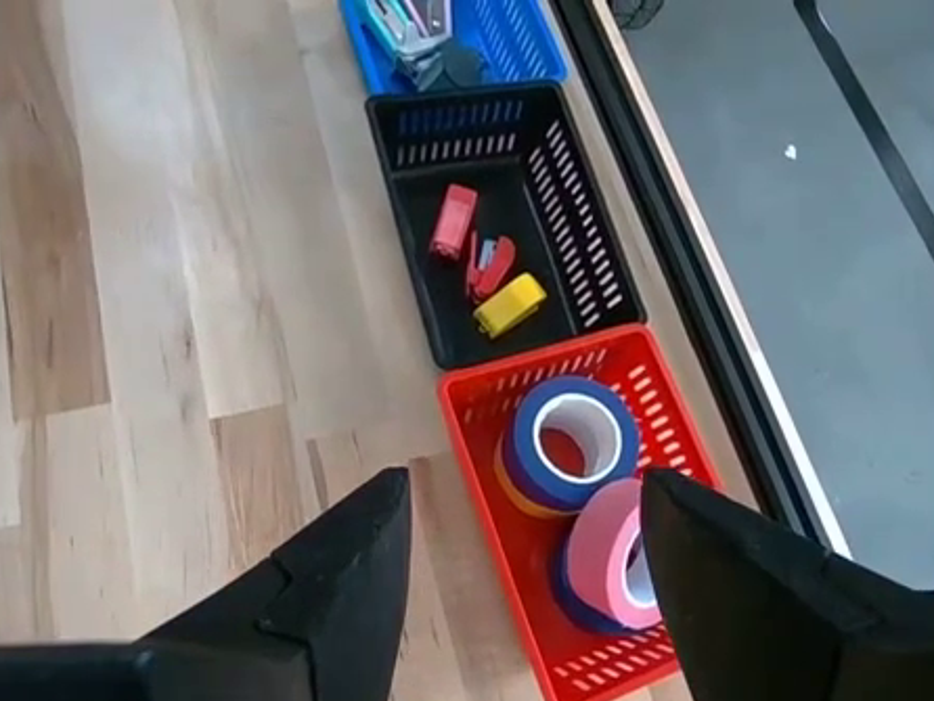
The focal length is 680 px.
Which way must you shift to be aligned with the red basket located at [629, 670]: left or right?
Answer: right
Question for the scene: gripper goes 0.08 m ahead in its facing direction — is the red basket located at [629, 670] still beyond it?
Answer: Yes
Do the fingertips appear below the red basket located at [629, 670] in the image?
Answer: No
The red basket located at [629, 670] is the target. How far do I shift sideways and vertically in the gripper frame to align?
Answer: Right by 0.059 m / down by 0.165 m
